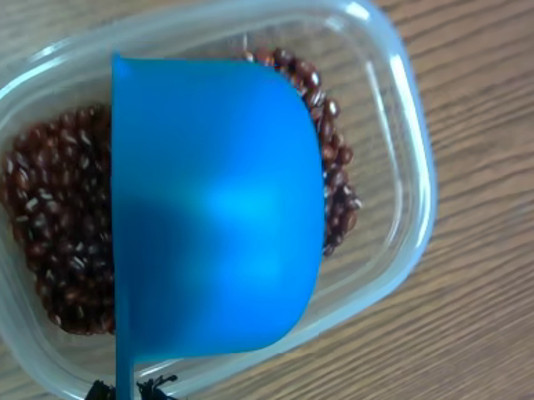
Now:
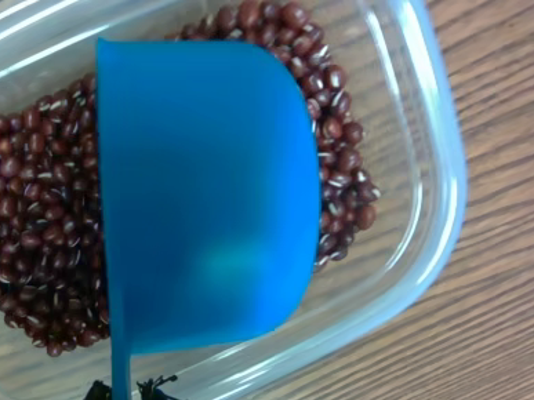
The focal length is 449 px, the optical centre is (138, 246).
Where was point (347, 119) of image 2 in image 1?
[340, 144]
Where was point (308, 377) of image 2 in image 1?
[292, 375]
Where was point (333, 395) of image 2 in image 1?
[312, 392]
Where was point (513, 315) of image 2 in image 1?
[454, 324]
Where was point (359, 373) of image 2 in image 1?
[334, 372]
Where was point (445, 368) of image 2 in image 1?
[402, 370]
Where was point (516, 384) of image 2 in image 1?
[457, 385]
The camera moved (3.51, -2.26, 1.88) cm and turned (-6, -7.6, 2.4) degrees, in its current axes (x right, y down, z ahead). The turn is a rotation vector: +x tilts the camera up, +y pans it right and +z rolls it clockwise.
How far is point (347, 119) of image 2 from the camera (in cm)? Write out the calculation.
Match in image 1: (340, 144)
Lens distortion: small
Without the rotation = (340, 144) rotated by (6, 7.6, -2.4) degrees = (419, 73)
Shift in x = 419 - 347 = 72 px
Pixels from centre = 419 - 138 = 281 px
Depth = (focal length * move right - pixels from centre * move ahead) / shift = (449 * 3.51 - 281 * 1.88) / 72 = (1575.99 - 528.28) / 72 = 1047.71 / 72 = 14.6 cm
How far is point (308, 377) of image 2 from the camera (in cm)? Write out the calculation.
Match in image 1: (292, 375)
Lens distortion: small
Without the rotation = (292, 375) rotated by (6, 7.6, -2.4) degrees = (362, 323)
Shift in x = 362 - 308 = 54 px
Pixels from centre = 362 - 138 = 224 px
Depth = (focal length * move right - pixels from centre * move ahead) / shift = (449 * 3.51 - 224 * 1.88) / 54 = (1575.99 - 421.12) / 54 = 1154.87 / 54 = 21.4 cm
